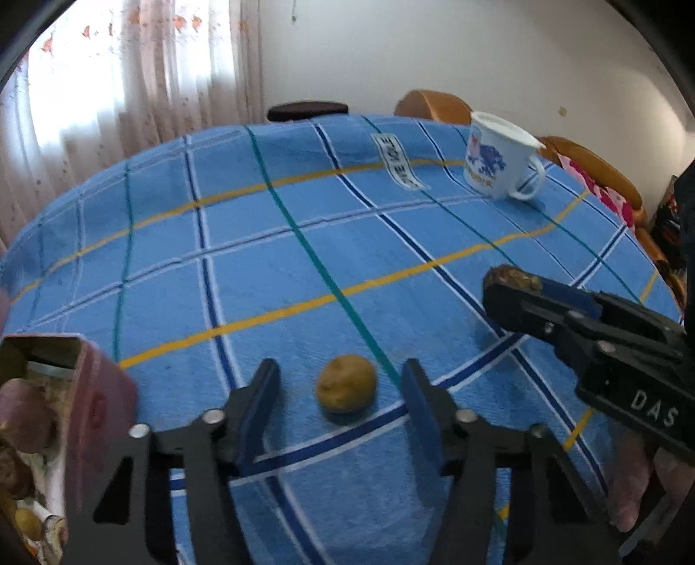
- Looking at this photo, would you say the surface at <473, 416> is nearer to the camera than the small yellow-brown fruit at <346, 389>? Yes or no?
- yes
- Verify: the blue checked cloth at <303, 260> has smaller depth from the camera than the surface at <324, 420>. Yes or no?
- no
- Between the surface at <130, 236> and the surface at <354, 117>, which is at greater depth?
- the surface at <354, 117>
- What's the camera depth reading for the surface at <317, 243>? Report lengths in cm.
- approx. 19.9 cm
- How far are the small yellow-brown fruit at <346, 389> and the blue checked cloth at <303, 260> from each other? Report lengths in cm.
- approx. 10.4 cm
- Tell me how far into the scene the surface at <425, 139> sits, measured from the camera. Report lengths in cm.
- approx. 30.5 cm
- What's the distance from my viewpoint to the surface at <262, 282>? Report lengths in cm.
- approx. 17.1 cm
